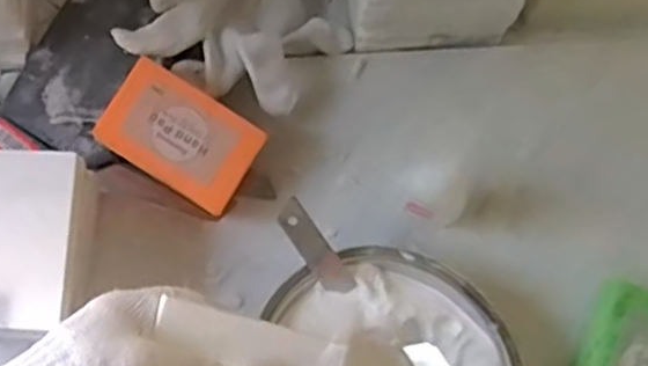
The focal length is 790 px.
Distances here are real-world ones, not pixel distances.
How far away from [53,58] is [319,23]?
0.609 ft

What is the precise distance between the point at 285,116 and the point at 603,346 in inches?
9.22

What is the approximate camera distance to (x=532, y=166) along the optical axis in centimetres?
54.3

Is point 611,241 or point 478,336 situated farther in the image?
point 611,241

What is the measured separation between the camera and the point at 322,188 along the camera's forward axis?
1.726 ft

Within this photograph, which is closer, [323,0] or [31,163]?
[31,163]

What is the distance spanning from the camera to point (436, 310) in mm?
477

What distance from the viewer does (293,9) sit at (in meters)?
0.555

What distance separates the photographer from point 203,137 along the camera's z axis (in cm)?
48.0

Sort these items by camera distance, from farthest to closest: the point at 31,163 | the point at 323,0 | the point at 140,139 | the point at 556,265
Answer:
1. the point at 323,0
2. the point at 556,265
3. the point at 140,139
4. the point at 31,163

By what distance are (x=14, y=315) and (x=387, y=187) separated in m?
0.243

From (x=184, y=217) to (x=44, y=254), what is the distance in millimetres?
114

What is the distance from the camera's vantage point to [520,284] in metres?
0.522

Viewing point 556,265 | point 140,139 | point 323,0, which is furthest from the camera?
point 323,0

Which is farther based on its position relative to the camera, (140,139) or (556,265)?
(556,265)

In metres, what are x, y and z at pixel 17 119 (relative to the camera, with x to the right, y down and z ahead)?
(-0.205, -0.042, 0.508)

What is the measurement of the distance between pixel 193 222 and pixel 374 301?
12.8 cm

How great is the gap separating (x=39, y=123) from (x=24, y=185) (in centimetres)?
9.1

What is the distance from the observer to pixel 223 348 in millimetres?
388

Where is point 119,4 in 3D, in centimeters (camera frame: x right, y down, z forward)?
(-14.8, -13.0, 55.6)

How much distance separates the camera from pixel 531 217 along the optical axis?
53.6 centimetres

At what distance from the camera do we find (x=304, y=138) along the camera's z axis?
0.537m

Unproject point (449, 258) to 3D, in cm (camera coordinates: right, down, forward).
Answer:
(7.8, 4.8, 52.4)
